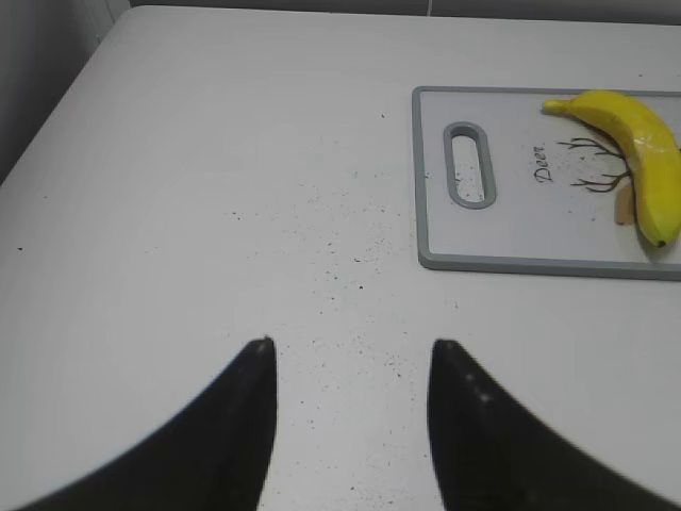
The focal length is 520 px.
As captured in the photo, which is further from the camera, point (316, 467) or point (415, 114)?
point (415, 114)

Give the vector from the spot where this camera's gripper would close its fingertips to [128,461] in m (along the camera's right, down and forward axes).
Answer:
(-0.032, -0.005, -0.048)

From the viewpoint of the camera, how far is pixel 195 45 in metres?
0.591

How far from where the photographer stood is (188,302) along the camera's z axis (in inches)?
14.75

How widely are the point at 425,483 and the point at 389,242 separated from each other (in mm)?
176

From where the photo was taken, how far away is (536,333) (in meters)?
0.359

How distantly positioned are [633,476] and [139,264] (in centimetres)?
35.2

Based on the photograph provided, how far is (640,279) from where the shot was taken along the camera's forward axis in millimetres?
391

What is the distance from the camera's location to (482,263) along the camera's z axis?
1.286 ft

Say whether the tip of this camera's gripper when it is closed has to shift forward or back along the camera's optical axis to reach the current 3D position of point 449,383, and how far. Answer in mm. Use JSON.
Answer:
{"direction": "back", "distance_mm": 21}

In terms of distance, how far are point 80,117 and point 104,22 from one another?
21.9 centimetres

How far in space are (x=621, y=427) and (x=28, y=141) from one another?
577 mm

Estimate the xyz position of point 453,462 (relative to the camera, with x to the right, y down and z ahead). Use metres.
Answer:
(0.021, 0.042, 0.098)

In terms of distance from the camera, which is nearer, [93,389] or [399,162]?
[93,389]

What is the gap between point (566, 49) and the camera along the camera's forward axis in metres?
0.581

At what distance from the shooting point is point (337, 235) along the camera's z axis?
414 millimetres

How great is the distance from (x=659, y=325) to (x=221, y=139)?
384mm

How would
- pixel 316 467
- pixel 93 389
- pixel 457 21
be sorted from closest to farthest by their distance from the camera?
pixel 316 467 → pixel 93 389 → pixel 457 21

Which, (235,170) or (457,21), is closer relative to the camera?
(235,170)

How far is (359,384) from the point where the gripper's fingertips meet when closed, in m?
0.224

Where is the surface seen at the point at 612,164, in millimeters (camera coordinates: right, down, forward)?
(238, -64, 461)

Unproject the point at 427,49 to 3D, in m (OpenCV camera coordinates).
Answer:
(0.096, -0.209, 0.583)

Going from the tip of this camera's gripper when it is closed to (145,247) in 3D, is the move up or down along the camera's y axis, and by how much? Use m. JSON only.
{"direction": "up", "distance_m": 0.028}

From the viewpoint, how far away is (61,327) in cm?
36.4

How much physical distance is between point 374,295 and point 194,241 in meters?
0.148

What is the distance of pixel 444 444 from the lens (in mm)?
105

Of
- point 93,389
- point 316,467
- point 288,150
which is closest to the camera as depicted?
point 316,467
